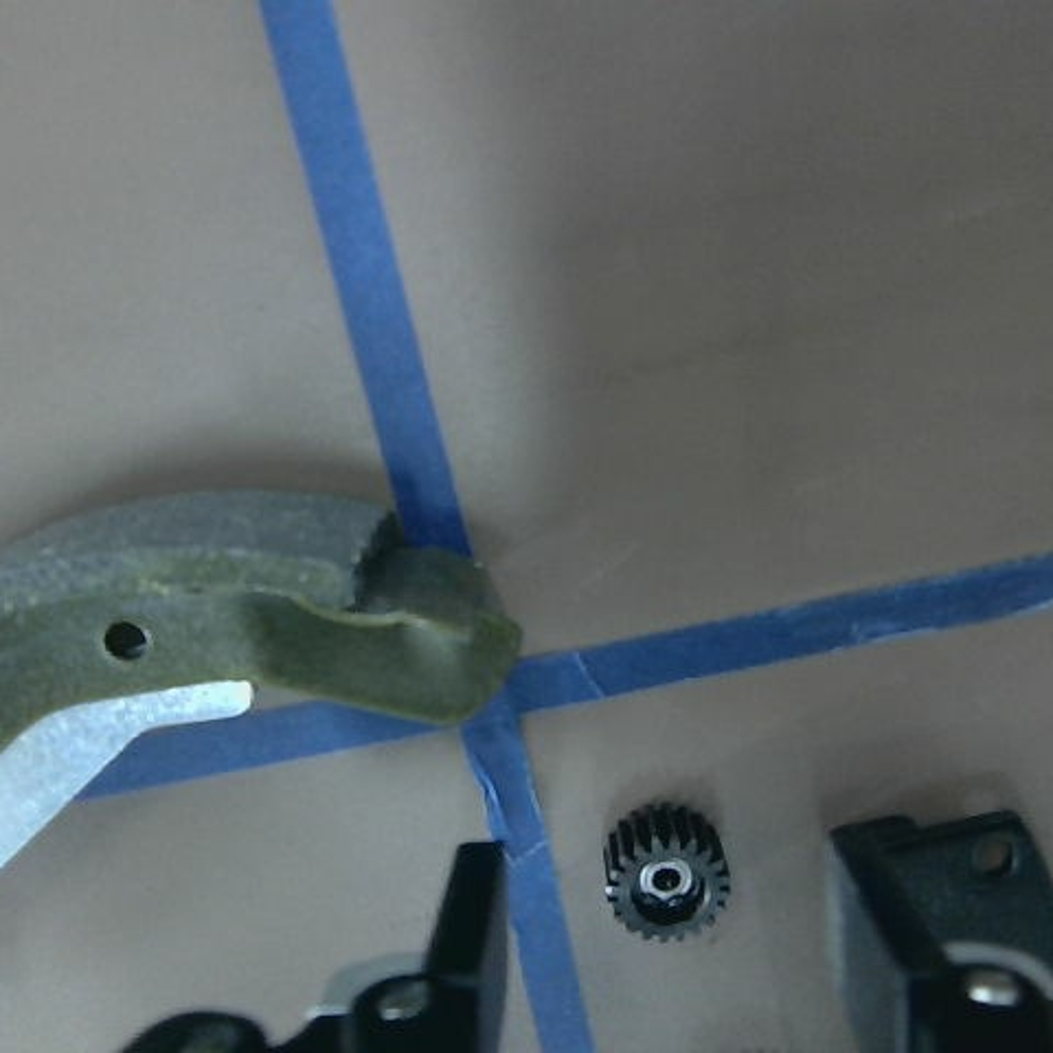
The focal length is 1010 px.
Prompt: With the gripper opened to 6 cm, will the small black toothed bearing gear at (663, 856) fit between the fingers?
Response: yes

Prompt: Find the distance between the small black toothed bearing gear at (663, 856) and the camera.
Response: 186 mm

